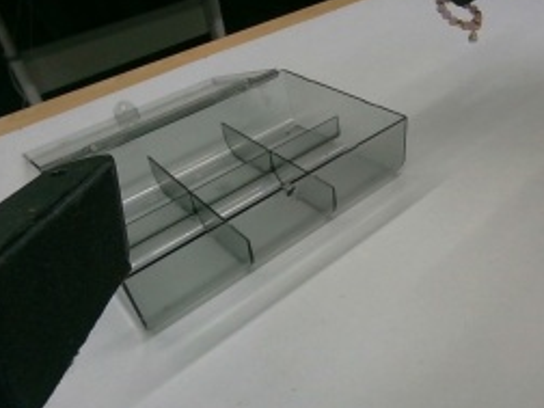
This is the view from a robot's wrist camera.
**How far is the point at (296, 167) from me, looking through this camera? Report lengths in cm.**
around 30.6 cm

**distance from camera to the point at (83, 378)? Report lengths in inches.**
around 8.8 in

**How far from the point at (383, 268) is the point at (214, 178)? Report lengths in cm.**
around 14.2 cm

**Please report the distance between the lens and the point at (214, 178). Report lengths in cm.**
around 33.4 cm

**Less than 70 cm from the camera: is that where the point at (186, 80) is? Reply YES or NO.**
YES

